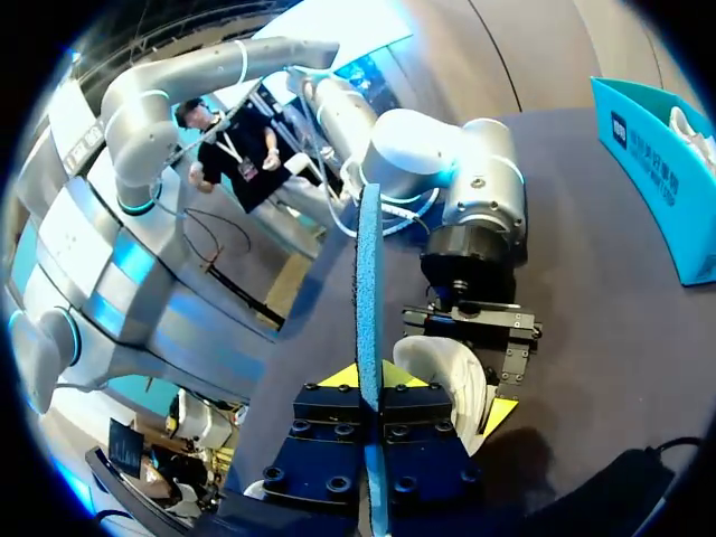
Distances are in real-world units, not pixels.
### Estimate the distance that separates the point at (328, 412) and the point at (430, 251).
12.6 cm

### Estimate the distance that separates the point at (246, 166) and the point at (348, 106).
105.4 cm

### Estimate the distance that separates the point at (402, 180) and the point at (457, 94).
165.8 cm

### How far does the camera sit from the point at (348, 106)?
33.0 cm

